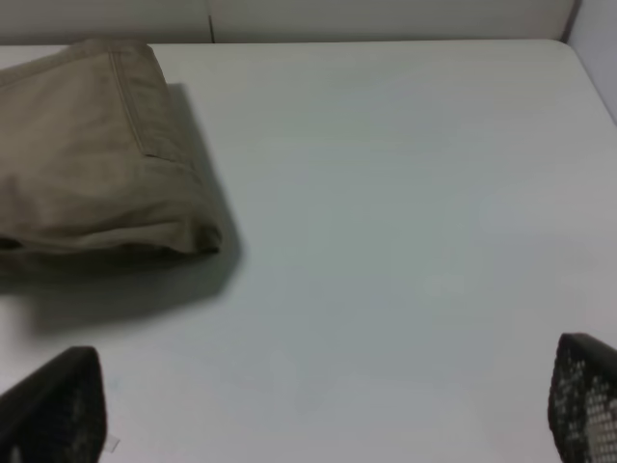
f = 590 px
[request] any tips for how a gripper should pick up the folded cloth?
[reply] pinch a folded edge and lift slowly
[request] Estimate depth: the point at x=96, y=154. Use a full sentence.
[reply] Looking through the camera, the point at x=96, y=154 is about 453 mm away.
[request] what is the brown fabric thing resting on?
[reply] a white table
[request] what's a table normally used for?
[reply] putting things on
